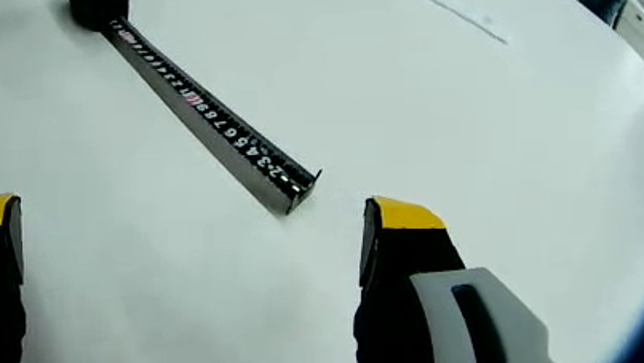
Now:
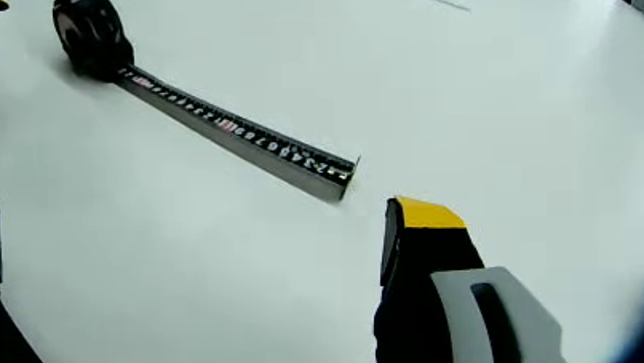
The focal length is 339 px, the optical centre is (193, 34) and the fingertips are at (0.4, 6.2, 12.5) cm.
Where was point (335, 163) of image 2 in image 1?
[292, 170]
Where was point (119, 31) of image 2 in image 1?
out of view
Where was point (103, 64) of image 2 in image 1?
[96, 12]
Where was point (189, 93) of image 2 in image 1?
[167, 56]
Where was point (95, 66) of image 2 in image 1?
[89, 13]
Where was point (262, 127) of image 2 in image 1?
[228, 109]
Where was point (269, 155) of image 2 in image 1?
[223, 142]
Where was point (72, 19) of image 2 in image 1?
out of view
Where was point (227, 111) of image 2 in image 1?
[198, 83]
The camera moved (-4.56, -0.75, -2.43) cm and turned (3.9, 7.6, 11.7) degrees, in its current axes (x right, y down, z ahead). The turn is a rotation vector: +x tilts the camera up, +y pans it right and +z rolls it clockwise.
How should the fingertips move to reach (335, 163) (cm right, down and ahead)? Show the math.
In image 1: (292, 170)
Lens distortion: too large to triangulate
Estimated depth: about 20.1 cm
Right of the camera: about 9.5 cm
Down from the camera: about 8.6 cm
From the fingertips = (right, down, depth) - fingertips = (9.5, 8.6, 20.1) - (0.4, 6.2, 12.5) = (9.1, 2.4, 7.6) cm
Between the fingers? no
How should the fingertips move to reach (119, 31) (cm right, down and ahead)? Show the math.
In image 1: out of view, so can't triangulate
Estimated depth: about 32.0 cm
Right of the camera = (x - centre x) * depth / focal length = (119 - 193) * 32.0 / 339 = -7.0 cm
Down from the camera = (y - centre y) * depth / focal length = (31 - 34) * 32.0 / 339 = -0.3 cm
From the fingertips = (right, down, depth) - fingertips = (-7.0, -0.3, 32.0) - (0.4, 6.2, 12.5) = (-7.4, -6.5, 19.5) cm
Between the fingers? no
